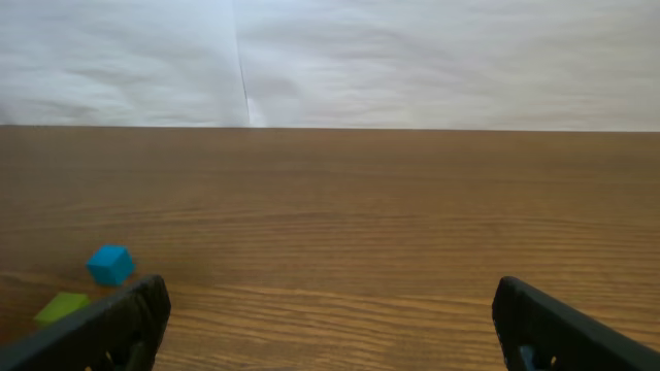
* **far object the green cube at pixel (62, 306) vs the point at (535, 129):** point at (535, 129)
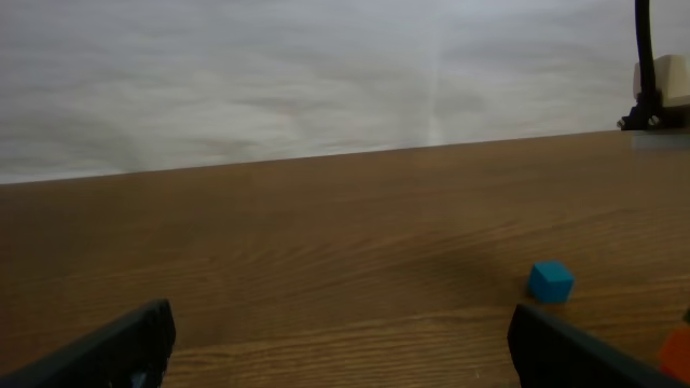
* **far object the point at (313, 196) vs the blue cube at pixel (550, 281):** point at (313, 196)
